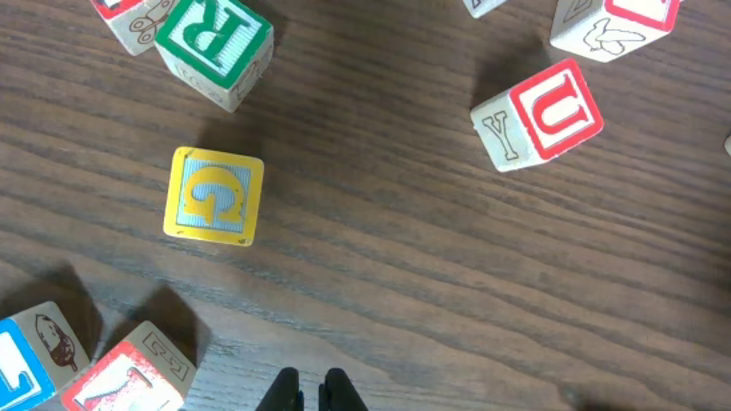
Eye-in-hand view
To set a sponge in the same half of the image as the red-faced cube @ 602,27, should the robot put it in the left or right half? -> Right
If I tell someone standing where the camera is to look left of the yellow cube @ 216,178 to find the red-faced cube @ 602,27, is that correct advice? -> No
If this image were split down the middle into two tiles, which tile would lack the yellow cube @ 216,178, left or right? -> Right
